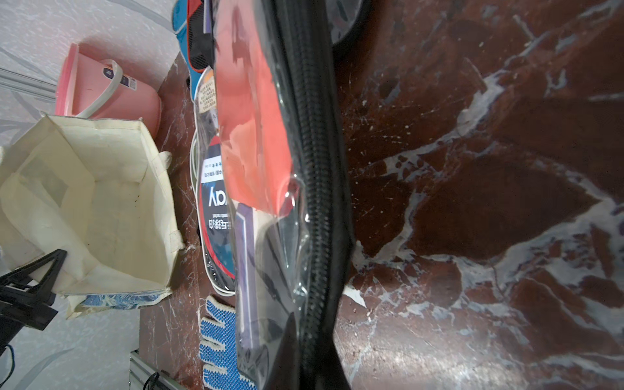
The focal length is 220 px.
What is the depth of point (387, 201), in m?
0.180
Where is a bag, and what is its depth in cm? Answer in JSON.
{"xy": [100, 177], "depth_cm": 52.4}
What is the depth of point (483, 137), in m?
0.142
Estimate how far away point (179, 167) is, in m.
0.498
